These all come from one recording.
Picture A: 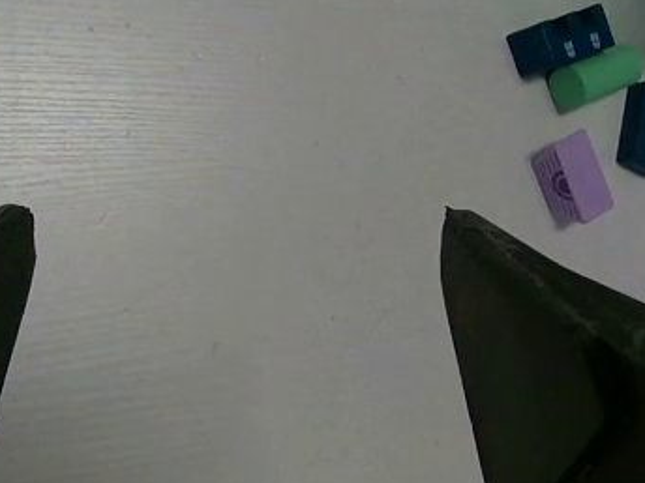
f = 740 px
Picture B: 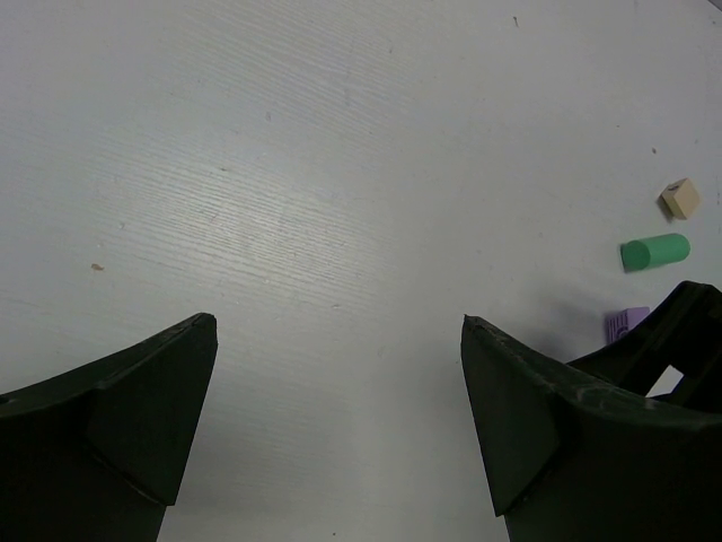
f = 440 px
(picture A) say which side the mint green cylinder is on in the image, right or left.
Right
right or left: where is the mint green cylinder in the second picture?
Right
